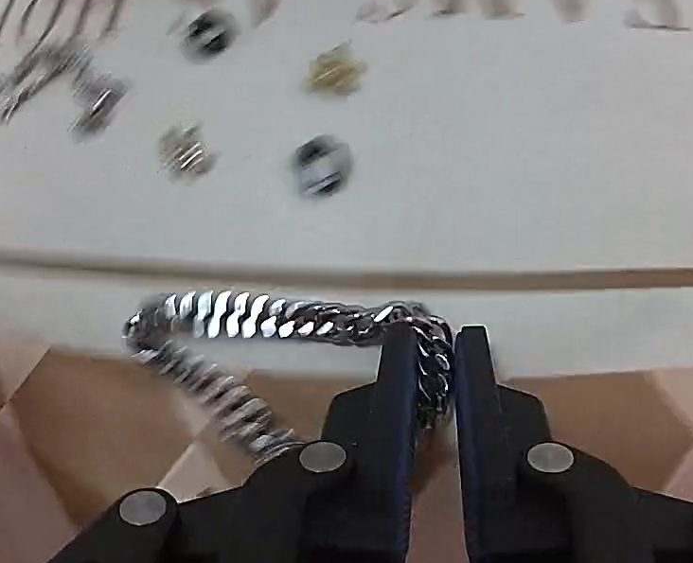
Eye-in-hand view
(1) Compute the depth of point (x=24, y=227) in camera coordinates. Tell me briefly.
Solution: Relative to the camera, point (x=24, y=227) sits at a depth of 14.7 centimetres.
(2) Camera distance of point (x=607, y=451)? Tell me briefly.
Solution: The depth of point (x=607, y=451) is 11.7 centimetres.
(3) I need to know if point (x=319, y=61) is closer than 6 centimetres to the camera. True or false?
Solution: false
(4) From this vantage point, how far off is point (x=301, y=532)? Tell me briefly.
Solution: Point (x=301, y=532) appears at a camera distance of 7.1 centimetres.
(5) Range to point (x=356, y=473)? Tell me briefly.
Solution: From where the picture was taken, point (x=356, y=473) is about 8.4 centimetres away.
(6) Pick the nearer of point (x=393, y=395) and point (x=426, y=255). Tell me briefly.
Solution: Depth-wise, of point (x=393, y=395) and point (x=426, y=255), the nearer is point (x=393, y=395).
(7) How far is it from point (x=393, y=395) over to point (x=301, y=532)? Tell me briefly.
Solution: Point (x=393, y=395) and point (x=301, y=532) sit about 3.5 centimetres from each other.
(8) So how far is point (x=607, y=451) from point (x=426, y=255)? Tell me briefly.
Solution: The vector from point (x=607, y=451) to point (x=426, y=255) has a length of 6.1 centimetres.
